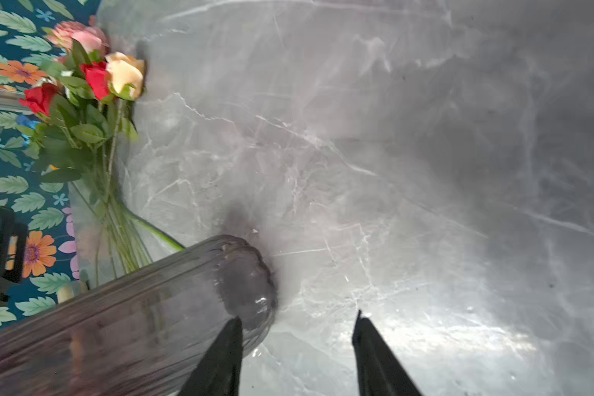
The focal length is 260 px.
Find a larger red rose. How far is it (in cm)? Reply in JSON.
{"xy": [38, 97], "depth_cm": 42.0}
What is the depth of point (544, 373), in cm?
13.0
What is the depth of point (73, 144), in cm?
44.5
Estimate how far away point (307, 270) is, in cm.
21.7
